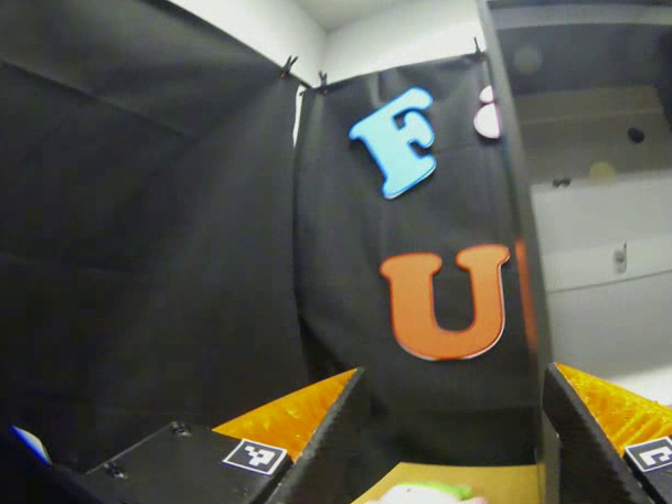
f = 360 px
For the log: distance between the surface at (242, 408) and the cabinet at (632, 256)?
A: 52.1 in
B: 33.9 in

B

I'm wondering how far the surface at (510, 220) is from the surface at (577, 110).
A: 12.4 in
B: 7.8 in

A

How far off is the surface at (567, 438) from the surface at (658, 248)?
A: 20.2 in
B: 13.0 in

A

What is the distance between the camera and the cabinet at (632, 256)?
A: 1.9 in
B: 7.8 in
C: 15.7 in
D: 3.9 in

C

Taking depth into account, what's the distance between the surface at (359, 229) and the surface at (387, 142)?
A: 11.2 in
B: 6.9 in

A

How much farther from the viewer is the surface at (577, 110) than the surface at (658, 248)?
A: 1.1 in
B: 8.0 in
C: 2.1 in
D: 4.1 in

D

